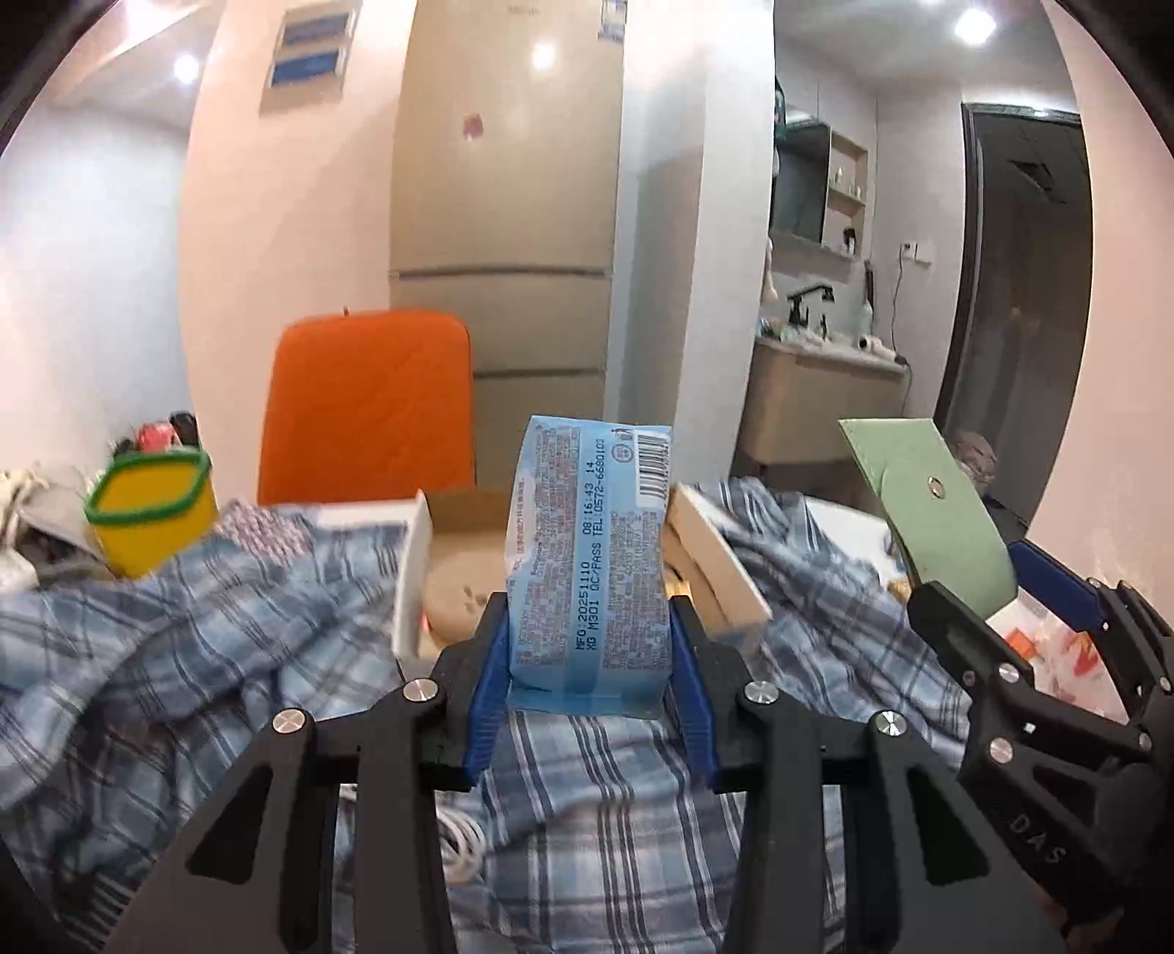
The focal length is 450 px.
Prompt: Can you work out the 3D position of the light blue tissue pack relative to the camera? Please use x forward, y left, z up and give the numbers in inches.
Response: (4.3, 0.0, -0.8)

